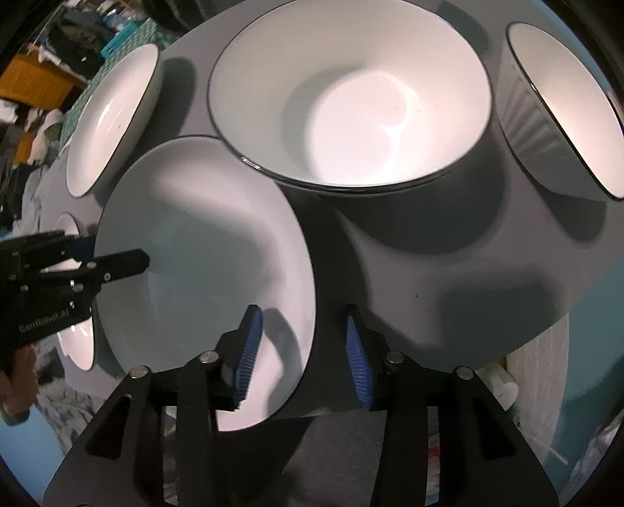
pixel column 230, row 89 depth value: 0.104 meters
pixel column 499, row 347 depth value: 0.114 meters
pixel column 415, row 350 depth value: 0.129 meters
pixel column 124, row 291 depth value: 0.151 meters
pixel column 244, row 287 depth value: 0.144 meters
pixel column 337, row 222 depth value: 0.142 meters
